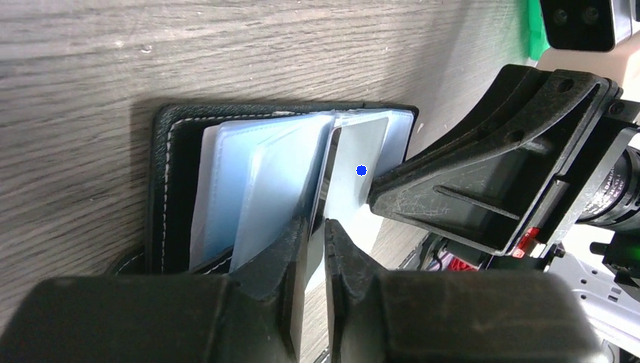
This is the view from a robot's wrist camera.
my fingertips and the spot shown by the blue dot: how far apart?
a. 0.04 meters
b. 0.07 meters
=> a
